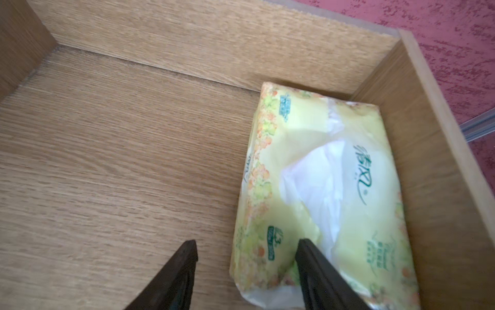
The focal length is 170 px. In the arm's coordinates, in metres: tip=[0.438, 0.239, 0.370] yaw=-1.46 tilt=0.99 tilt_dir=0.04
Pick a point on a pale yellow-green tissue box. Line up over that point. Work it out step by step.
Pale yellow-green tissue box: pixel (322, 174)
Going straight down, the gripper lands at: (245, 251)
Error right in the image ≈ 0.041 m
Error up in the image ≈ 0.036 m
Image right, in the arm's axes = (cos(yaw), sin(yaw)) = (cos(-1.46), sin(-1.46)) = (0.111, -0.994)
Image up, in the arm's axes = (-sin(yaw), cos(yaw)) = (0.994, 0.111)
Move = error right · image right + error up · image up = 0.041 · (0.111, -0.994) + 0.036 · (0.994, 0.111) = (0.040, -0.037) m
Goal = tip + move = (0.438, 0.239) + (0.040, -0.037) = (0.478, 0.202) m
Distance to move = √(0.040² + (-0.037)²) = 0.054 m
Lined up to begin with (within 0.02 m)? 0.054 ≥ 0.02, so no
